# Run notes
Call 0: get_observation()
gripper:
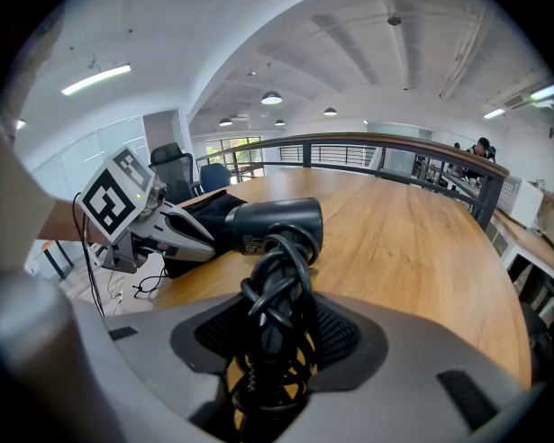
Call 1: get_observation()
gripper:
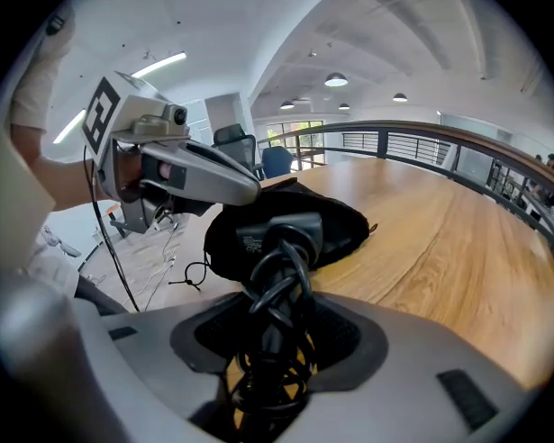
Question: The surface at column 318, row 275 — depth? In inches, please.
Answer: About 6.2 in

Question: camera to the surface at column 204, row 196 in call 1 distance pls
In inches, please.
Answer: About 4.1 in

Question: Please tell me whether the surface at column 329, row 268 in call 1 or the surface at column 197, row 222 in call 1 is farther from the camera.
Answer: The surface at column 197, row 222 in call 1

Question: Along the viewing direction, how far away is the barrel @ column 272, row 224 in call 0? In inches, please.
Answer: About 5.5 in

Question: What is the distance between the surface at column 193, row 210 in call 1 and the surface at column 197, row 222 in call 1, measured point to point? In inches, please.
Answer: About 8.8 in

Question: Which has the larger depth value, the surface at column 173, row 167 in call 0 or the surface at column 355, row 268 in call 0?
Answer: The surface at column 173, row 167 in call 0

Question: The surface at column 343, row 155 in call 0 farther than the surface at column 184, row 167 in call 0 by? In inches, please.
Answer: About 170.9 in

